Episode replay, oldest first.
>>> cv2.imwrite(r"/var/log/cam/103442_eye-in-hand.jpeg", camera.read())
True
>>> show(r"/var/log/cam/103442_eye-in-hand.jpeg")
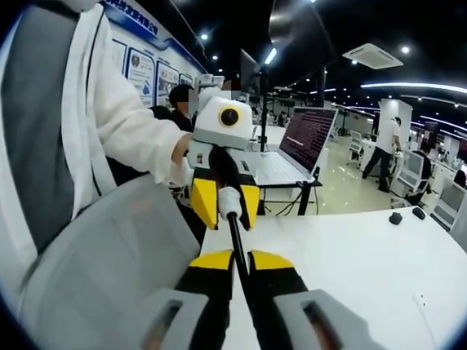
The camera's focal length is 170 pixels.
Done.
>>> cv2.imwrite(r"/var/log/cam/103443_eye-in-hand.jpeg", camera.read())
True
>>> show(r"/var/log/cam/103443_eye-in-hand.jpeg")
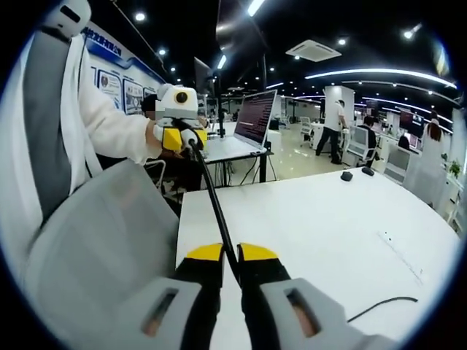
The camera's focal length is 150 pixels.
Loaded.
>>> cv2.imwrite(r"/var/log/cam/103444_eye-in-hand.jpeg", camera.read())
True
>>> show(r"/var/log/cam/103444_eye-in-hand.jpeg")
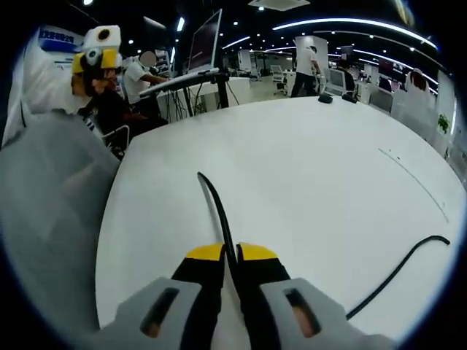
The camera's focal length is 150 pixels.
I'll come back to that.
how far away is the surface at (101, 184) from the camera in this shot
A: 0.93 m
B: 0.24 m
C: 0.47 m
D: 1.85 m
B
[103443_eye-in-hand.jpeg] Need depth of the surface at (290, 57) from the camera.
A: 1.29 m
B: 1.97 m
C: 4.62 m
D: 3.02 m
D
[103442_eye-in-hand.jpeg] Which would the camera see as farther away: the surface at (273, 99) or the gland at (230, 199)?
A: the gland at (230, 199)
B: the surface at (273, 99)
B
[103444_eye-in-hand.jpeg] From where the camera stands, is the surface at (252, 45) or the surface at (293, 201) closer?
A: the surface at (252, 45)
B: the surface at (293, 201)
B
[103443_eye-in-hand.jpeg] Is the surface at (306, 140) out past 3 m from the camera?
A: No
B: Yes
B
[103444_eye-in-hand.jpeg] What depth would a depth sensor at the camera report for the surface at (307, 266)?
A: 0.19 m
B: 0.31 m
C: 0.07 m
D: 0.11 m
D
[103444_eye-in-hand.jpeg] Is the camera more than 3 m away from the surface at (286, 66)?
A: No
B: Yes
B
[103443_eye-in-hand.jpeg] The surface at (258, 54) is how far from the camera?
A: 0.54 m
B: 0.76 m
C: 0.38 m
C
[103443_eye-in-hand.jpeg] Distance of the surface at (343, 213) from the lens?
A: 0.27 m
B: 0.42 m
B
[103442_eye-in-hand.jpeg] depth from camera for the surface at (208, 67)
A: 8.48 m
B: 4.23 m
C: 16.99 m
B
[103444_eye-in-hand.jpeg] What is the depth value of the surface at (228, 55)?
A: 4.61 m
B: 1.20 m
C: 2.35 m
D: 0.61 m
A
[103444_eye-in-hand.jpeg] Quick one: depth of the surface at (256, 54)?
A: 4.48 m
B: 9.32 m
A
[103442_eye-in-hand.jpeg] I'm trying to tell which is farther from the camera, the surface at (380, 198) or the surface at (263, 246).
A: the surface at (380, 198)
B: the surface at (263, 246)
A
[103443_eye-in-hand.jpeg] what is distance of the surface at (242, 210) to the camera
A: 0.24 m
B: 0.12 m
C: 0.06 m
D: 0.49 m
D
